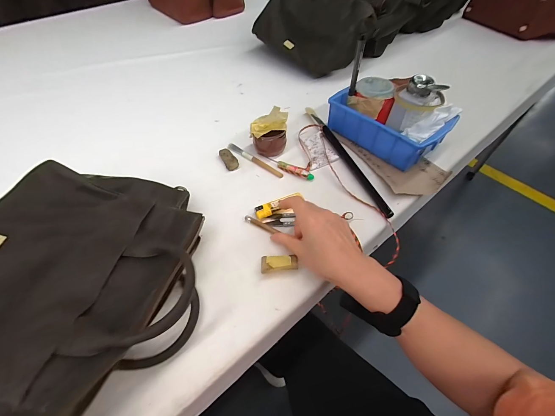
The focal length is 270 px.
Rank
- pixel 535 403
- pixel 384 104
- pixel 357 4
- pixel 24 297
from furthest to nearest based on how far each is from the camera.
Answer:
pixel 357 4
pixel 384 104
pixel 24 297
pixel 535 403

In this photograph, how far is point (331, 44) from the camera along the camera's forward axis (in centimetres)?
64.5

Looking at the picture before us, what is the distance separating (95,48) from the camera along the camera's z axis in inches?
30.87

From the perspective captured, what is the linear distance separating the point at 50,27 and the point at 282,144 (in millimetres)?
916

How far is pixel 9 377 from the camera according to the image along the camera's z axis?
0.239 m

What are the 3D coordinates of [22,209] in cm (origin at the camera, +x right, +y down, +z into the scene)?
(-28.1, 0.2, 29.7)

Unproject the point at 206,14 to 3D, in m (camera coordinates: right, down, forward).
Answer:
(-0.238, -0.646, 0.901)

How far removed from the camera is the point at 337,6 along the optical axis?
0.655 meters

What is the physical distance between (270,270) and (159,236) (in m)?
0.143

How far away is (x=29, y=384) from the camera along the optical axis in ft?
0.771

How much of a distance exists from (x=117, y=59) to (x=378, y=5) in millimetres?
710

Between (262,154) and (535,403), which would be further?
(262,154)

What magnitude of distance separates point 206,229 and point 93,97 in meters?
0.465

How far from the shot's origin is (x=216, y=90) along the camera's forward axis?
647mm

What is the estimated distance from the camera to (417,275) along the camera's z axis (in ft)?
5.474

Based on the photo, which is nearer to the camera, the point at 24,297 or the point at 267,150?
the point at 24,297

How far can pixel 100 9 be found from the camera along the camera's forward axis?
0.944 m

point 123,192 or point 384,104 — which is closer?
point 123,192

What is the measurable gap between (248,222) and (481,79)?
2.570ft

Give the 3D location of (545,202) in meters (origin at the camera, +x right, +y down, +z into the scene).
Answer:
(1.417, -0.028, 1.433)

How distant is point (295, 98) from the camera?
62.8 centimetres

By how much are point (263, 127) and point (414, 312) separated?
0.343 metres

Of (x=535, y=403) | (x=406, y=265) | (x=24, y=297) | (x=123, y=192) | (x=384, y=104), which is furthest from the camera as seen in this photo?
(x=406, y=265)
